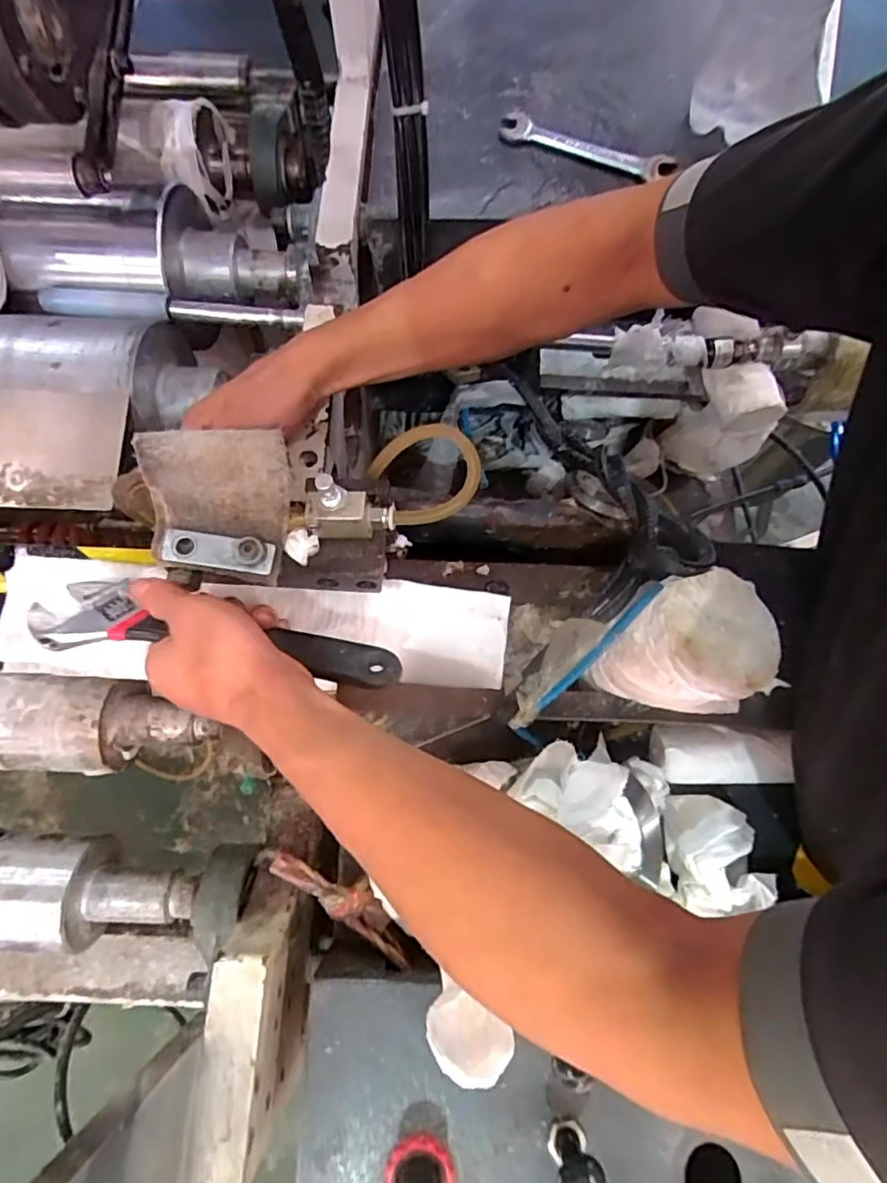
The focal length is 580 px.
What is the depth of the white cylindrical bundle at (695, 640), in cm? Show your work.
Opposite edges: (587, 674), (778, 673)
Physical size across the line of sight ~ 12.2 cm
Size in pixels = sqrt((778 - 587)**2 + (674 - 673)**2) = 191 px
Depth = focal length * physical size / size in pixels = 580 * 12.2 / 191 = 37.0 cm
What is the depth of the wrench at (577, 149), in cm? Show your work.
Opposite edges: (500, 122), (671, 173)
Physical size across the line of sight ~ 15.6 cm
Size in pixels = sqrt((671 - 500)**2 + (173 - 122)**2) = 178 px
Depth = focal length * physical size / size in pixels = 580 * 15.6 / 178 = 50.8 cm
